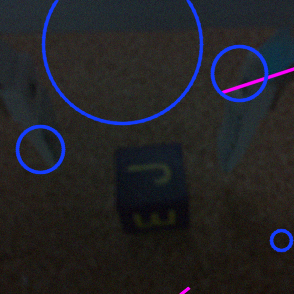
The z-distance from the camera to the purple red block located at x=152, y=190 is 7 inches.
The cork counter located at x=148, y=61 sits 11 inches from the camera.
